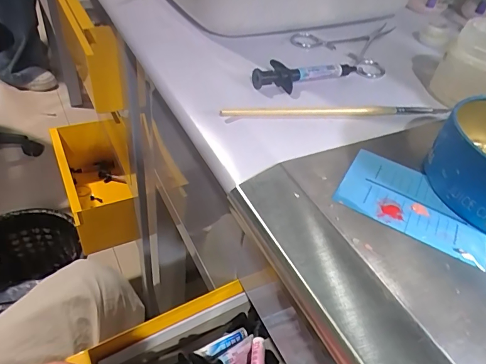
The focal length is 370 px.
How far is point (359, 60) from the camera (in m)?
0.373
